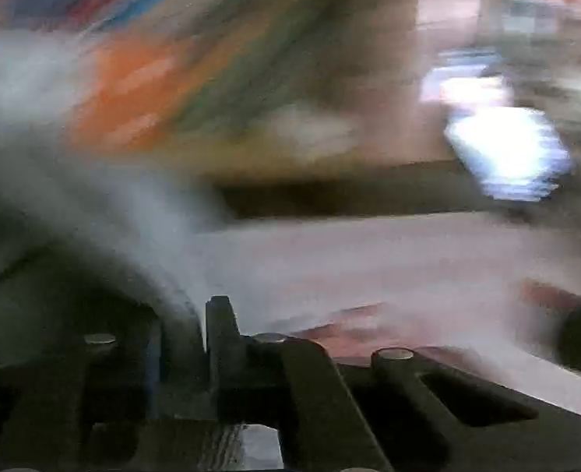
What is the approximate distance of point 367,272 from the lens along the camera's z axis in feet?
1.27

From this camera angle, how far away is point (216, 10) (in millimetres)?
428

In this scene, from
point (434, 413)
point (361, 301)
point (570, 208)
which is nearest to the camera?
point (434, 413)

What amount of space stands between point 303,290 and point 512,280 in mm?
161

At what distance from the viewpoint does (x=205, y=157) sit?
0.42 m

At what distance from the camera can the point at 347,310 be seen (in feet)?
1.14

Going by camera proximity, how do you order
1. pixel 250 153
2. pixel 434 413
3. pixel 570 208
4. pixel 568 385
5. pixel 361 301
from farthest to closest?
1. pixel 570 208
2. pixel 250 153
3. pixel 361 301
4. pixel 568 385
5. pixel 434 413

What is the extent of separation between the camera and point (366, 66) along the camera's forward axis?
43.6cm

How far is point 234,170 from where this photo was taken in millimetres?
425

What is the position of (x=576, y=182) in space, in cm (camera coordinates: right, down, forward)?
(26.8, -4.2, 49.3)

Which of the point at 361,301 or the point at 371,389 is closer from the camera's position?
the point at 371,389

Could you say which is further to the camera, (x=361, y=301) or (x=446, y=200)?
(x=446, y=200)

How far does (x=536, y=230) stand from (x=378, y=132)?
0.17 m

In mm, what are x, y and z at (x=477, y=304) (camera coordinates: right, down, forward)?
(124, 47, 370)

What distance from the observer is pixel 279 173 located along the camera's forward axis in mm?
438

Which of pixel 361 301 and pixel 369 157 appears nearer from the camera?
pixel 361 301

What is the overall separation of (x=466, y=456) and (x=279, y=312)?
0.27 m

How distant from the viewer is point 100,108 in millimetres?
373

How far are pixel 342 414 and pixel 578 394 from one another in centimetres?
27.9

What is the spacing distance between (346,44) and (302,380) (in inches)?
16.69

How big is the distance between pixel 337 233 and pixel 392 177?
107 mm

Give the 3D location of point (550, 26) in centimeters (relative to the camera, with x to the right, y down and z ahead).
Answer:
(28.0, -20.6, 53.8)

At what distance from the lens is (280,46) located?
0.45m
